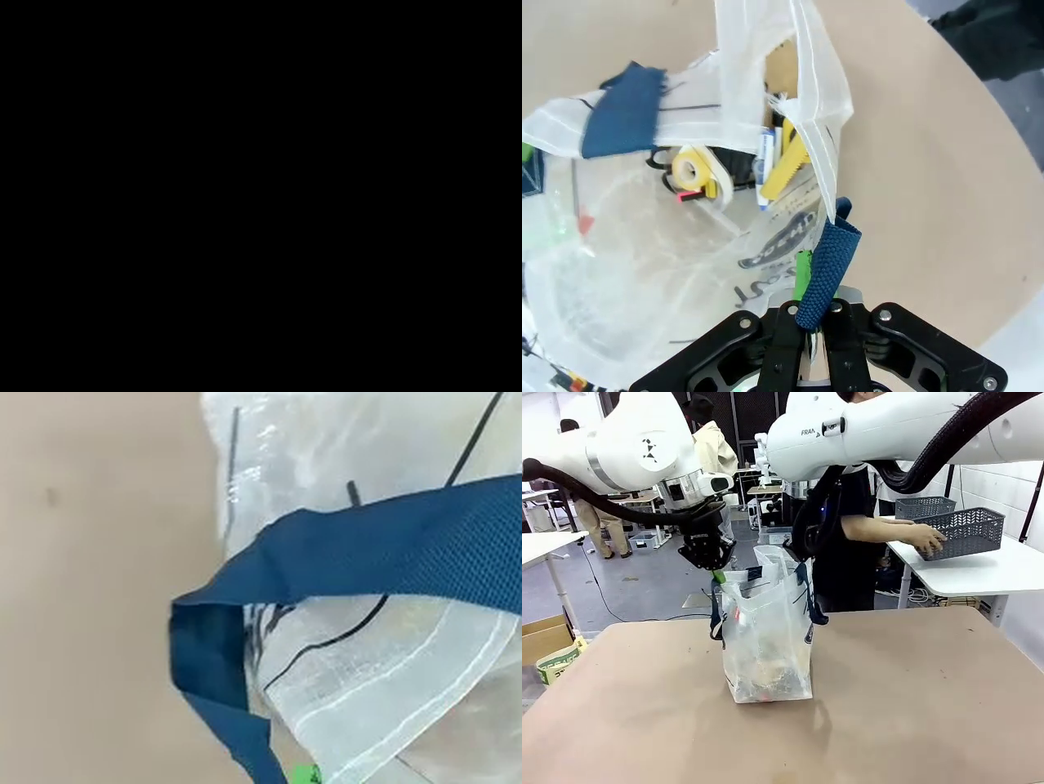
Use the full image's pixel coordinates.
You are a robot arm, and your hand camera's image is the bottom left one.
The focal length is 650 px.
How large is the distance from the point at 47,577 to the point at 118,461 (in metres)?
0.087

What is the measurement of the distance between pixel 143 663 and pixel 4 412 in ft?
0.616

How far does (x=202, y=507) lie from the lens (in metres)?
0.407

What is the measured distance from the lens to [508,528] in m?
0.123

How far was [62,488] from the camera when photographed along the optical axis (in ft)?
1.320

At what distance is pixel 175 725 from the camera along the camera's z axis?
1.403 ft

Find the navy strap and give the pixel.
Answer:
(398, 549)

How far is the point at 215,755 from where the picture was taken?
0.432m

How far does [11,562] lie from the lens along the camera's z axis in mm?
408

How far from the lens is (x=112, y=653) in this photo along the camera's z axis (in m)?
0.419

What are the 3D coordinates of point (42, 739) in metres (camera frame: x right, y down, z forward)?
(-0.153, 0.102, 0.426)

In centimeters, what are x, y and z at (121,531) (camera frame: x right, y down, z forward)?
(-8.9, -3.6, 40.8)

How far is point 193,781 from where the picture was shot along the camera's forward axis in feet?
1.425
